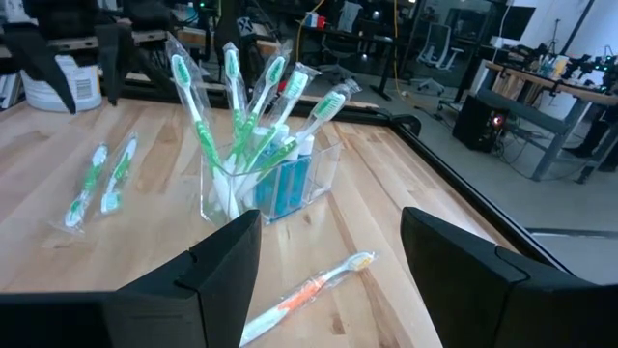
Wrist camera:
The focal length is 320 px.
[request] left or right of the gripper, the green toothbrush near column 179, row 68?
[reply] left
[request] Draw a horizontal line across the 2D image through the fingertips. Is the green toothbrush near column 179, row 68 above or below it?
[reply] above
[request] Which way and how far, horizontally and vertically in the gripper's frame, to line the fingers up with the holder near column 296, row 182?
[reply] 2.3 centimetres left, 8.6 centimetres down
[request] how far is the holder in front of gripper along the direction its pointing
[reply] 24.6 centimetres
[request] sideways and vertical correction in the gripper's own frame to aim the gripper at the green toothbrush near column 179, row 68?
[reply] 11.7 centimetres left, 4.5 centimetres up
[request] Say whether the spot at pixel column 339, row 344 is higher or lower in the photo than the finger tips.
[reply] lower
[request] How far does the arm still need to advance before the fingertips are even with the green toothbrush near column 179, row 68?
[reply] 17.8 centimetres
